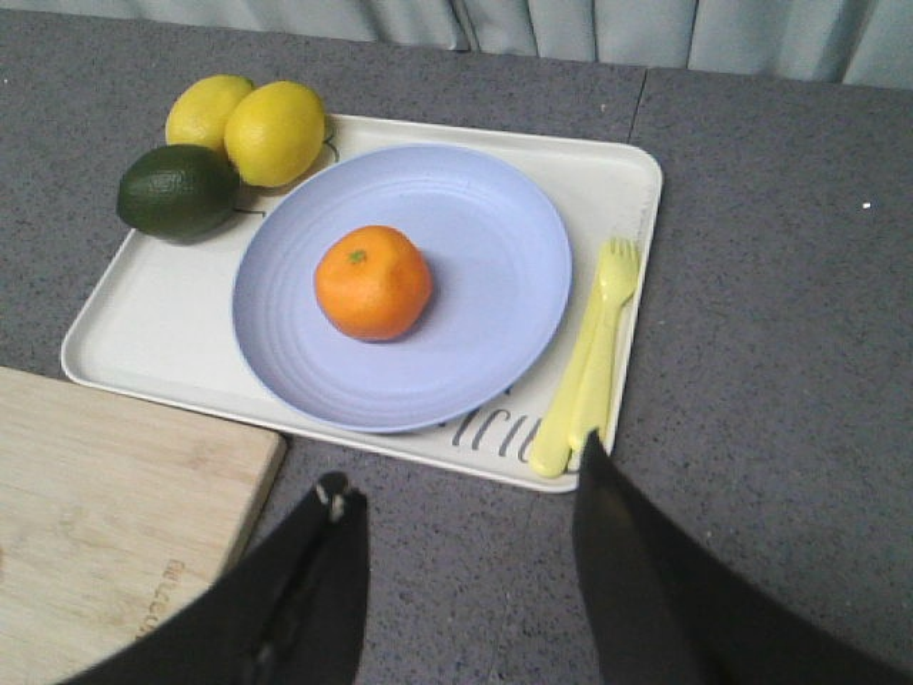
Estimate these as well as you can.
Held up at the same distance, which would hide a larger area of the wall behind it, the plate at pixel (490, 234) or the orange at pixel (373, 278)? the plate
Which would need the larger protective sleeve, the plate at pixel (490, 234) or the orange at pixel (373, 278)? the plate
